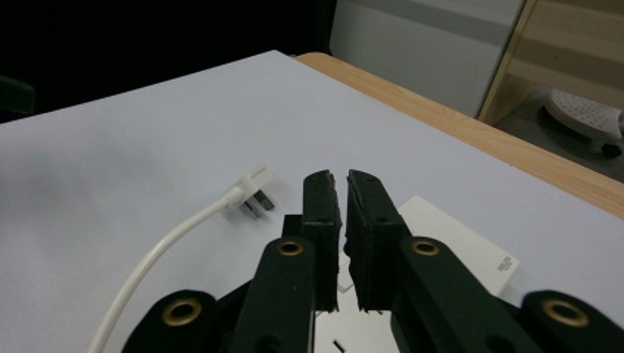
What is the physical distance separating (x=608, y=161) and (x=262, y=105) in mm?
1591

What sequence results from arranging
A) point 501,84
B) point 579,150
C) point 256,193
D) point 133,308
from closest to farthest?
point 133,308 < point 256,193 < point 501,84 < point 579,150

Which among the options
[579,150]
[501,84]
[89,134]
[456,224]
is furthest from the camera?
[579,150]

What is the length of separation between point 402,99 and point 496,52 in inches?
39.57

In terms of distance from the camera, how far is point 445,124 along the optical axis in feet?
1.38

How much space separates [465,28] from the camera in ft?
4.08

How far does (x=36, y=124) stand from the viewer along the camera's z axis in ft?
1.19

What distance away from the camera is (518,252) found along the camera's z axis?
0.24 metres

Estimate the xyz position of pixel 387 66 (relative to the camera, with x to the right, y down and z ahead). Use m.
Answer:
(0.368, -0.527, 1.540)

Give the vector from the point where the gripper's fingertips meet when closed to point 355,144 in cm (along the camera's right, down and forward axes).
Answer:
(3.9, -4.0, 23.5)

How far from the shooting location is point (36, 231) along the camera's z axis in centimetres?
25.0

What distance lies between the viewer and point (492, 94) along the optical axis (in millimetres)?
1296

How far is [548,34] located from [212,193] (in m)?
1.31

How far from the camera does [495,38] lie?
1.19 m

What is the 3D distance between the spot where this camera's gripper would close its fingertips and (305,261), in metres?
0.05

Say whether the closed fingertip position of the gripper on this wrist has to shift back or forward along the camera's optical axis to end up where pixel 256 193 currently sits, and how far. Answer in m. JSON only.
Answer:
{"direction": "forward", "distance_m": 0.142}

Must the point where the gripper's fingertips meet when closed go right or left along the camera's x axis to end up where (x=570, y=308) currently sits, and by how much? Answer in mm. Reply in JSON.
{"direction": "right", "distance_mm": 35}

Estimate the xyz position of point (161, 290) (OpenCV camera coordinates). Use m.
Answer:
(-0.102, 0.078, 0.216)

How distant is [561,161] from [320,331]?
35.8 cm

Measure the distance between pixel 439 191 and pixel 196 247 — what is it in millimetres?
215

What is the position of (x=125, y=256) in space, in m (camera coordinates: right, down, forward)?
(-0.137, 0.060, 0.235)

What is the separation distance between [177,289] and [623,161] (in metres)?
1.78

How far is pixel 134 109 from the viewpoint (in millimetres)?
394

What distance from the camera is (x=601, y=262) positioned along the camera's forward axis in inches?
9.46

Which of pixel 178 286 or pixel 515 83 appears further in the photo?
pixel 515 83

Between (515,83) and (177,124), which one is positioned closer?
(177,124)

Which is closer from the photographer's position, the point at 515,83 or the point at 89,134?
the point at 89,134
